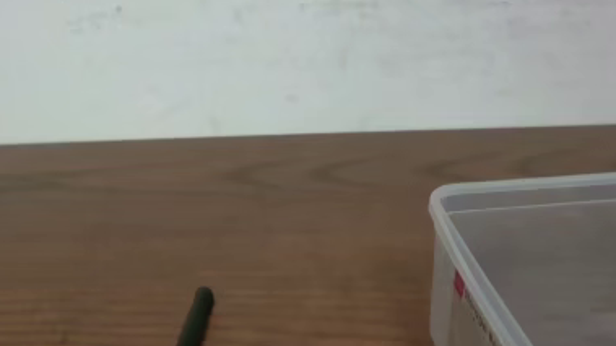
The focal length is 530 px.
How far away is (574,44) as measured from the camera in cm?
57.5

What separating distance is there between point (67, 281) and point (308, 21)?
34.0 centimetres

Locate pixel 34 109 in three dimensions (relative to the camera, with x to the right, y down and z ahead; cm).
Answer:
(-30.6, -7.1, 58.1)

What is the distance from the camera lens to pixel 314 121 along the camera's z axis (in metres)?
0.602

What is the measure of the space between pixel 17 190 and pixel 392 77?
0.404 m

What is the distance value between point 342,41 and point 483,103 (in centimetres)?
17.4

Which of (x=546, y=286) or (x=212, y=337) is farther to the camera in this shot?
(x=546, y=286)

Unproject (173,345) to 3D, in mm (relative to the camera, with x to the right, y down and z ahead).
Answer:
(-88, 112, 331)

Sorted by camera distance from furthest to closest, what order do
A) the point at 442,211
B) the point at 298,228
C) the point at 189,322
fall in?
the point at 298,228
the point at 189,322
the point at 442,211

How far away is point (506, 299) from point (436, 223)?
115 millimetres

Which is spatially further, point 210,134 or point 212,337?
point 210,134

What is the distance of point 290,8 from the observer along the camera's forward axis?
0.545 meters

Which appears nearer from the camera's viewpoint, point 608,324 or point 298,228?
point 608,324

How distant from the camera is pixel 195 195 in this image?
1.636ft

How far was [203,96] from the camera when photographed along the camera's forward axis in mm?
582

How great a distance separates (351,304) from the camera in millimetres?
365

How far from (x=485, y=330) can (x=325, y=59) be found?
395 mm

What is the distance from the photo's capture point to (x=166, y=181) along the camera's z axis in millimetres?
525

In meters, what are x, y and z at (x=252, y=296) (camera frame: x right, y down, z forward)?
(-0.040, 0.089, 0.373)

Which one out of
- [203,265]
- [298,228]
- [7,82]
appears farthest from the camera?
[7,82]

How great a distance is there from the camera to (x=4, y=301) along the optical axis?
367mm

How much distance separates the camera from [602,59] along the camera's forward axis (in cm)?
58.4

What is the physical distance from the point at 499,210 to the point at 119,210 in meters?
0.327
